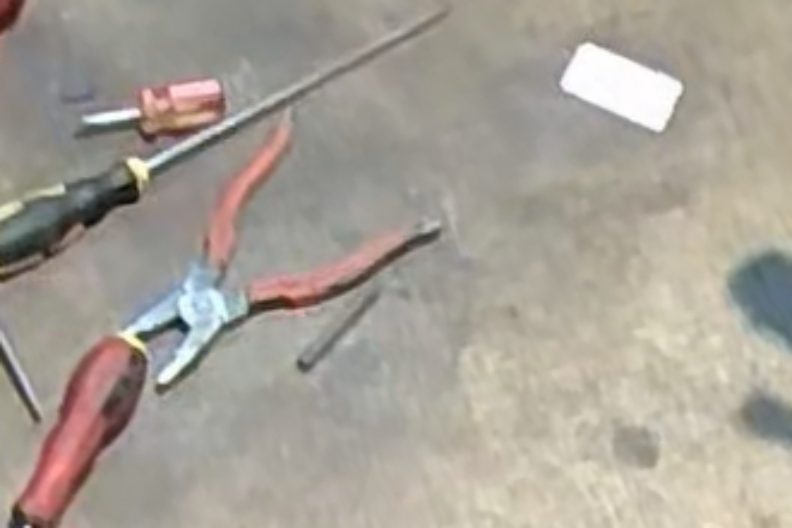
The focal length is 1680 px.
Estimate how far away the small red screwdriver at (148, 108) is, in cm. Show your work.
Opposite edges: (79, 126), (226, 100)
Physical size across the view ≈ 8.5 cm
Apparent size = √((226 - 79)² + (126 - 100)²) = 149 px
Depth = focal length · physical size / apparent size = 1680 · 8.5 / 149 = 95.8 cm
